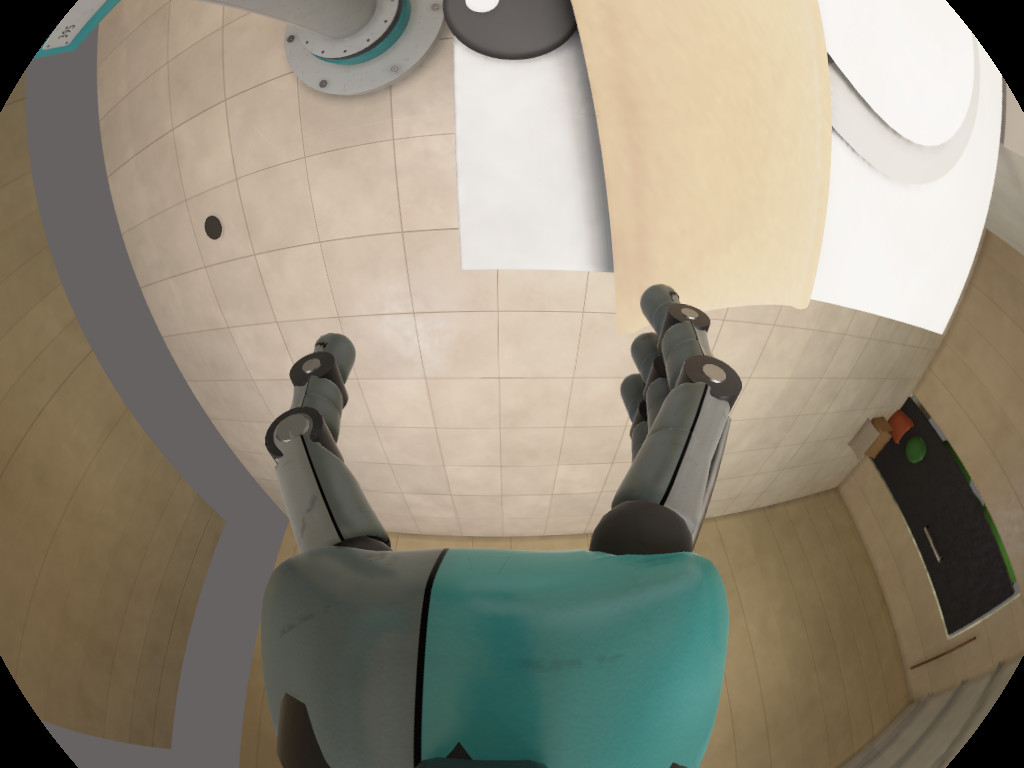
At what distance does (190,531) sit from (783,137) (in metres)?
3.937

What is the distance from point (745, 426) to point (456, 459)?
5.272 ft

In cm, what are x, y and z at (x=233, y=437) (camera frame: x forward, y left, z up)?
(165.5, 171.4, -32.9)

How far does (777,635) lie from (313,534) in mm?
3082

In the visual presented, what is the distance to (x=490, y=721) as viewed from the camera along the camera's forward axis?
0.021 meters

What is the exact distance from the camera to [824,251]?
7.12 inches

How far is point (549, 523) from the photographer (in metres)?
2.244

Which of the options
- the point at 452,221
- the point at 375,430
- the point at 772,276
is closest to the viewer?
the point at 772,276

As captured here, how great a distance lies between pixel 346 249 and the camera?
1.012m

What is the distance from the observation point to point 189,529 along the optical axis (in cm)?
202.3

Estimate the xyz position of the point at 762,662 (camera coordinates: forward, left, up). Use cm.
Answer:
(142.9, -175.6, -195.2)

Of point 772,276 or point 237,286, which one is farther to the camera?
point 237,286

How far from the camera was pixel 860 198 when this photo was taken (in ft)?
0.477

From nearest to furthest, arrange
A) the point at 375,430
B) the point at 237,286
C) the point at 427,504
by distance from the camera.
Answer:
the point at 237,286 < the point at 375,430 < the point at 427,504

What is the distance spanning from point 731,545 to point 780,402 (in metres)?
1.378

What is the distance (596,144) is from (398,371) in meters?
1.307

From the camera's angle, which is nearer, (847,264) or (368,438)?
(847,264)

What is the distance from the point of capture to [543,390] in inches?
56.68

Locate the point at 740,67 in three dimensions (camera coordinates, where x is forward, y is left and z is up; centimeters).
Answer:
(9.2, -11.1, 15.3)

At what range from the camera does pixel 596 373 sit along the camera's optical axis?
1.385 meters

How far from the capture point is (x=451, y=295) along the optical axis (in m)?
1.148

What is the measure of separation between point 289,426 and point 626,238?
175 millimetres

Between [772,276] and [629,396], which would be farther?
[772,276]
